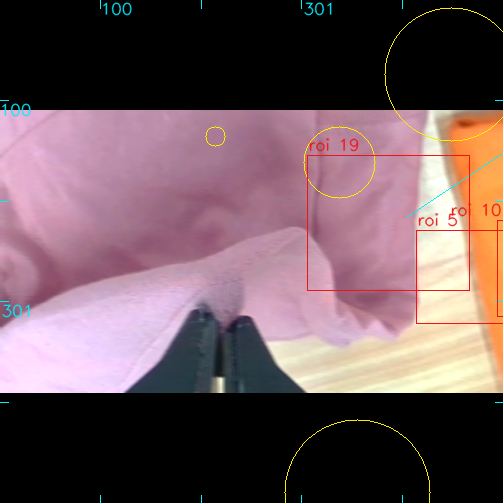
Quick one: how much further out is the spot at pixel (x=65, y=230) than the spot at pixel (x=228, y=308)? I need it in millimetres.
200
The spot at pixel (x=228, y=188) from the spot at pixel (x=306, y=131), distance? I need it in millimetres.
51
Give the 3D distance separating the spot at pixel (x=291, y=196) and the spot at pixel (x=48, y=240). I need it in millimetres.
142
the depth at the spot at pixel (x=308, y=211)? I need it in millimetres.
315
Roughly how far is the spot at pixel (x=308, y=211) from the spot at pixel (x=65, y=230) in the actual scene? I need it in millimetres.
137
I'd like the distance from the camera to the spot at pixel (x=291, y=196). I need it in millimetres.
316
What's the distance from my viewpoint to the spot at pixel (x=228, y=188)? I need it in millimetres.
326
